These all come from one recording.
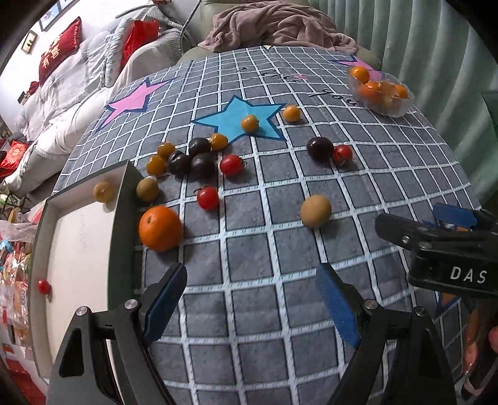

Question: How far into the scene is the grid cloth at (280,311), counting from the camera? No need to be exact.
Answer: Around 5 inches.

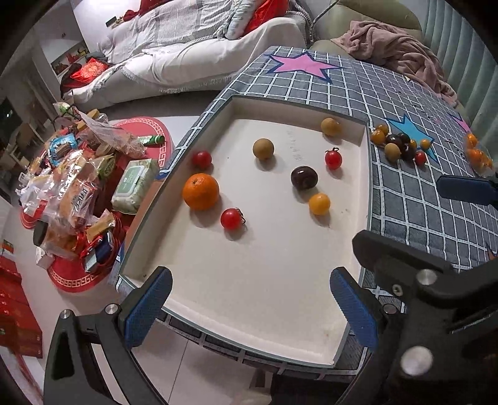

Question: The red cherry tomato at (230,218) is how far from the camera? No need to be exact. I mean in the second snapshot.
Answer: Looks like 7 inches.

